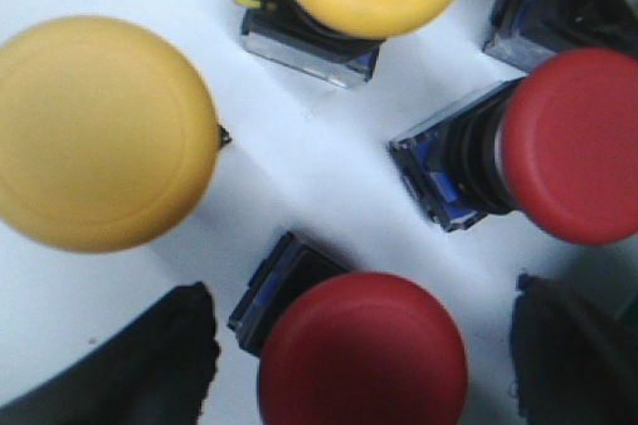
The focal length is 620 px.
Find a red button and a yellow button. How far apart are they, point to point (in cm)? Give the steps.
Red button: pixel (364, 379), depth ≈ 10.7 cm
Yellow button: pixel (92, 140), depth ≈ 9.7 cm
Offset across the image ≈ 5.9 cm
Depth offset = 10.7 - 9.7 = 1.0 cm
Total distance = √(offset across the image² + depth offset²) = √(5.9² + 1.0²) = 6.0 cm
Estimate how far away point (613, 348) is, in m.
0.09
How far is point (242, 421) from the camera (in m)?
0.18
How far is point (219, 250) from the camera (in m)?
0.17
